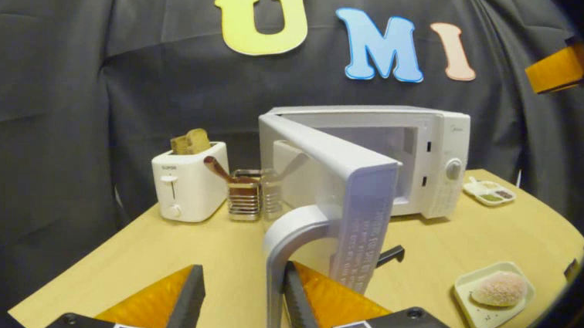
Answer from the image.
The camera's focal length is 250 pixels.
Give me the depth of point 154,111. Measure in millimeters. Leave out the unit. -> 755
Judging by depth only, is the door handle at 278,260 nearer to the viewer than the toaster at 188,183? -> Yes
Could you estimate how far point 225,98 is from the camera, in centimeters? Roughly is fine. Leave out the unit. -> 78
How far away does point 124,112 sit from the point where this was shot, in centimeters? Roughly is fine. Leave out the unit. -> 73
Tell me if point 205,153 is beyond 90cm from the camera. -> No
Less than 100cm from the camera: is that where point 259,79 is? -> Yes
